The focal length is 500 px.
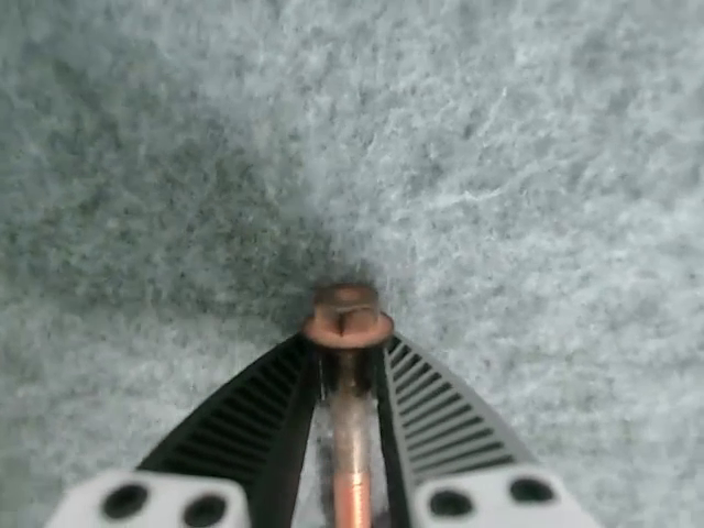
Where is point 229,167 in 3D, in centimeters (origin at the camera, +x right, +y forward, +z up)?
(-2.6, 10.4, 2.0)

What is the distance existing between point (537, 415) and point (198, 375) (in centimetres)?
8.2

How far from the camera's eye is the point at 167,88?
0.327 feet

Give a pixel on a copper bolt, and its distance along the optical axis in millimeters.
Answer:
[349, 440], 116 millimeters

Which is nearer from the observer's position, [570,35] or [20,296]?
[570,35]

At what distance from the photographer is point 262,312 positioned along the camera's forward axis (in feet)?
0.374

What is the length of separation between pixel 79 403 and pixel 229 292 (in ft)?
0.167

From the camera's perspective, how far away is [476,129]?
0.099 meters

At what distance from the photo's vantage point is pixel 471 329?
0.370 ft

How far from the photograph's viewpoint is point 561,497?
0.072 meters

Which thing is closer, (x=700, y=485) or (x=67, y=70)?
(x=67, y=70)

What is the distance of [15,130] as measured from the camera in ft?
0.342

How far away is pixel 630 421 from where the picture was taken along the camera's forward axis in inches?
4.66

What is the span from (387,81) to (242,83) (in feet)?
0.094

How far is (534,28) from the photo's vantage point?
9.3 cm

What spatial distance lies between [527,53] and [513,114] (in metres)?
0.011

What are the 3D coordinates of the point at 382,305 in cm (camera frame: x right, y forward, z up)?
(0.7, 11.2, -0.9)
